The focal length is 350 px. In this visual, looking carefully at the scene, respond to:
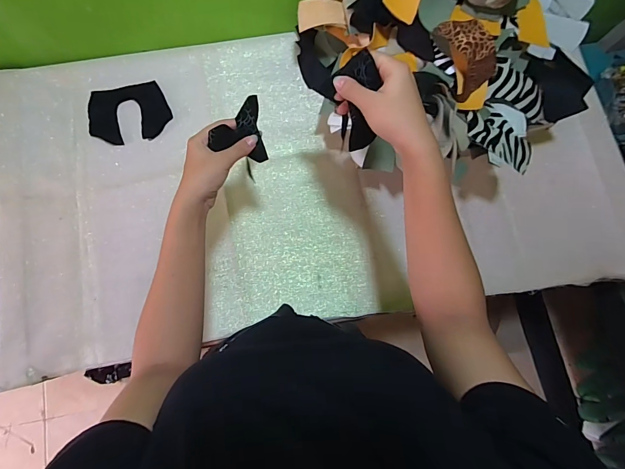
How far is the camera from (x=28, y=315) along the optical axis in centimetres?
57.4

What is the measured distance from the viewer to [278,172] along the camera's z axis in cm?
67.0

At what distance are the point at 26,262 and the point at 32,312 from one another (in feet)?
0.299

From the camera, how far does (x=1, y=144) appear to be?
625 millimetres

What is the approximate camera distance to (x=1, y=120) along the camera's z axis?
2.064ft

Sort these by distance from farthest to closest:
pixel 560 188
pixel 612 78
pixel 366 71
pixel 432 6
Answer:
pixel 612 78, pixel 560 188, pixel 432 6, pixel 366 71

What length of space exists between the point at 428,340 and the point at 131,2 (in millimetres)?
713

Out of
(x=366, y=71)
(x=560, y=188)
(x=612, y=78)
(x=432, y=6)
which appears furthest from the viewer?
(x=612, y=78)

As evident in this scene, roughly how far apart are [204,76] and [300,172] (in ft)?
0.932

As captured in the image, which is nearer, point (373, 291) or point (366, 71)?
point (366, 71)

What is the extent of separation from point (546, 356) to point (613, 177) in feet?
2.676

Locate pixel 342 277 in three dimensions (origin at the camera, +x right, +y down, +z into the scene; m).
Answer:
(0.052, 0.079, 0.648)

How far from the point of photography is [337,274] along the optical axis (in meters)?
0.649

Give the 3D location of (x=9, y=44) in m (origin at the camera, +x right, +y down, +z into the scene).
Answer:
(-0.582, -0.364, 0.618)

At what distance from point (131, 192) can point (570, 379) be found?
4.534 feet

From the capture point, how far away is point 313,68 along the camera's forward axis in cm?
70.9

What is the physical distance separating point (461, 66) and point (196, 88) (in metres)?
0.483

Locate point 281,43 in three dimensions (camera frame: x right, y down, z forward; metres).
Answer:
(-0.068, -0.404, 0.736)

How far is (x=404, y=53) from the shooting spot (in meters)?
0.584

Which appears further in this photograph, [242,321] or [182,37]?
[182,37]

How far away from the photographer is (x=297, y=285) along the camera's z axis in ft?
2.090

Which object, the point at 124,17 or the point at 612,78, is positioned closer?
the point at 124,17

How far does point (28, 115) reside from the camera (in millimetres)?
637
